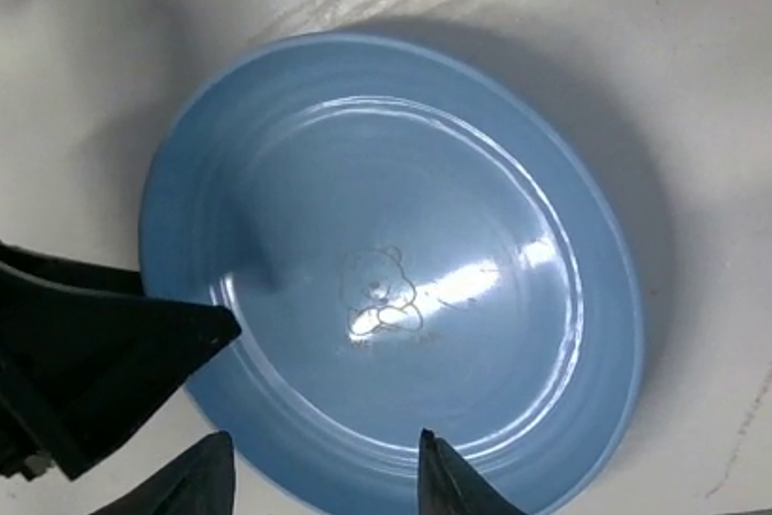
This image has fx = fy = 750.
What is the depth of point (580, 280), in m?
0.255
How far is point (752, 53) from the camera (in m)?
0.203
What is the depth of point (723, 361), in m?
0.246
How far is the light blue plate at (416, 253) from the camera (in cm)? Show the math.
Real size: about 19.8 cm
Opposite edges: (204, 87), (582, 486)
Size in pixels = sqrt((582 - 204)^2 + (486 - 87)^2) = 550 px
Depth = focal length * real size / size in pixels = 750 * 19.8 / 550 = 27.0 cm
